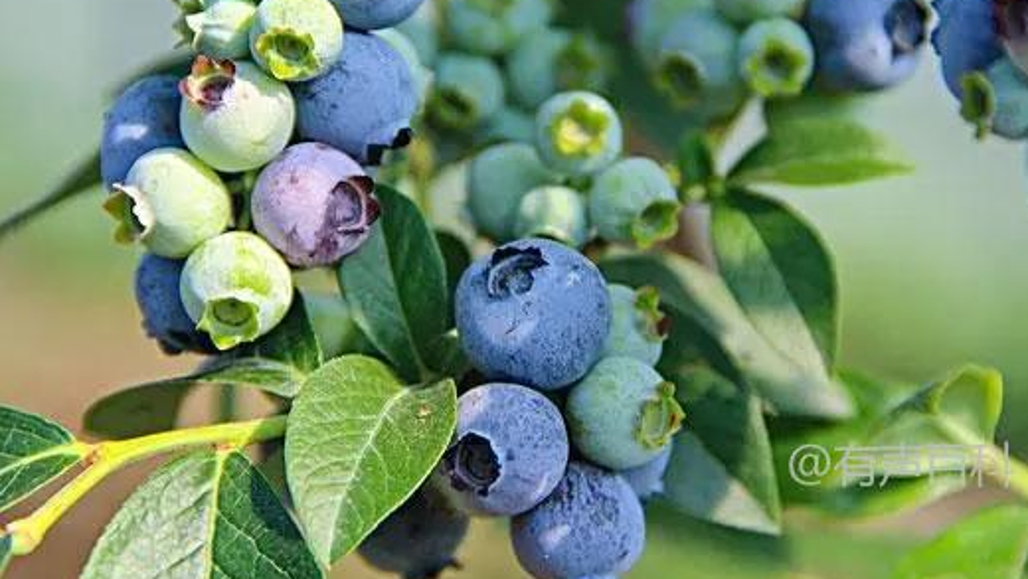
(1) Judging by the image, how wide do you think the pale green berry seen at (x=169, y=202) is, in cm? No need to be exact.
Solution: about 1 cm
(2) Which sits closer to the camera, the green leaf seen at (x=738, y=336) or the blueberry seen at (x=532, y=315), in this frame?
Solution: the blueberry
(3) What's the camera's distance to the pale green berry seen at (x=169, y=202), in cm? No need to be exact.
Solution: about 27 cm
